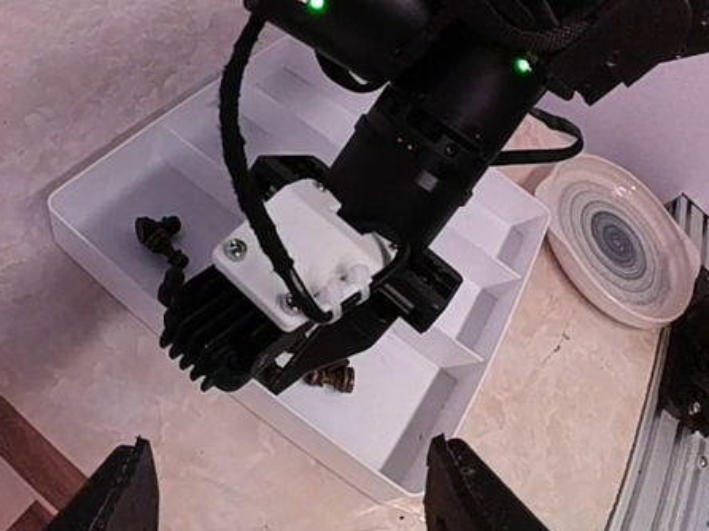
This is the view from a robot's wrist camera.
Question: Camera view: the white tray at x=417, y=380 left or right of the gripper?
Answer: right

Question: What's the depth of the white tray in this frame (centimeters)?
Answer: 33.3

